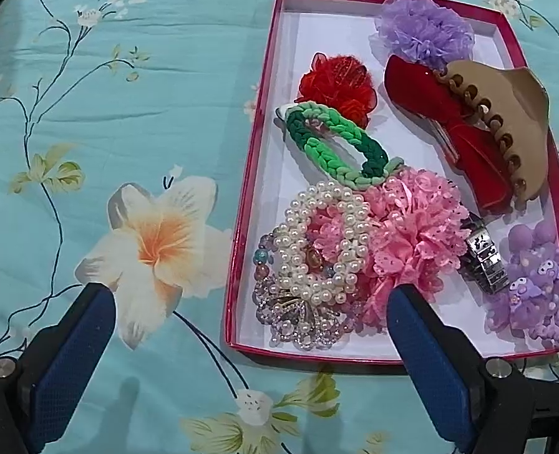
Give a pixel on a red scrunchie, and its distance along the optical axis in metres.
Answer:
[340,83], 0.242 metres

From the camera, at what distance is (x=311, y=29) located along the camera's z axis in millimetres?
294

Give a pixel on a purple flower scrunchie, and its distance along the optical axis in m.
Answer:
(425,30), 0.255 m

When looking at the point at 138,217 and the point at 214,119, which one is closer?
the point at 138,217

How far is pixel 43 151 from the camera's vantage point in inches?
10.23

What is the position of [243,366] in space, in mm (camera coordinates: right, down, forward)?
(-18, 75, 196)

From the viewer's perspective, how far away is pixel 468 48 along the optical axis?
0.819 ft

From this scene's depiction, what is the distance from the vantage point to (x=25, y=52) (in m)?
0.299

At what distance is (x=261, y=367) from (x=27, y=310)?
15.6 centimetres

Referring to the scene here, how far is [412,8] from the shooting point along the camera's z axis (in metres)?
0.261

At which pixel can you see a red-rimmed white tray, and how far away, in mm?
(248, 174), 218 mm

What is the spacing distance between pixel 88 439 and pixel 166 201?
15.8 centimetres

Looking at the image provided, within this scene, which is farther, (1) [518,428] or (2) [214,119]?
(2) [214,119]

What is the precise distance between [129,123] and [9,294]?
15.5cm

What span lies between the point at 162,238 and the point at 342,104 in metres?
0.143

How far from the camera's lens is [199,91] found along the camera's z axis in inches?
10.81

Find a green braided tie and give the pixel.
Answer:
(334, 143)

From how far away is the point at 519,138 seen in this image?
21.2cm

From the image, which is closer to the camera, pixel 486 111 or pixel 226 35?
pixel 486 111

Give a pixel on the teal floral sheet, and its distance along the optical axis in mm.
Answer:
(82, 99), 278 mm

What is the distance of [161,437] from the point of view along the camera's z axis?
17.6 cm

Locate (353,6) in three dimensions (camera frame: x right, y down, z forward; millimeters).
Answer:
(68, -189, 292)
